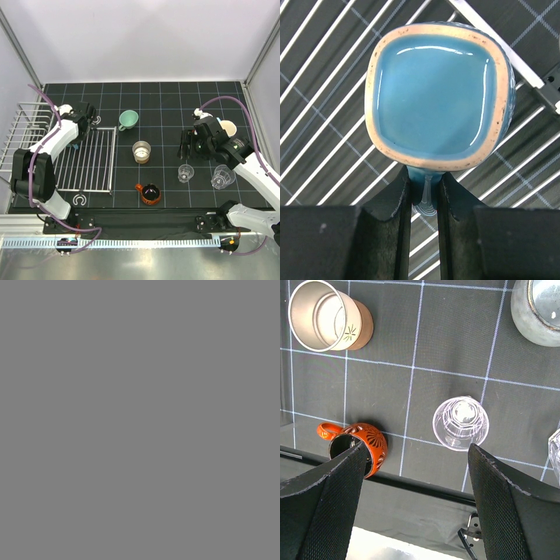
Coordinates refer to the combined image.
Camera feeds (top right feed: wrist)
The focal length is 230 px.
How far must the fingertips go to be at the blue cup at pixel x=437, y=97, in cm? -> 6.9 cm
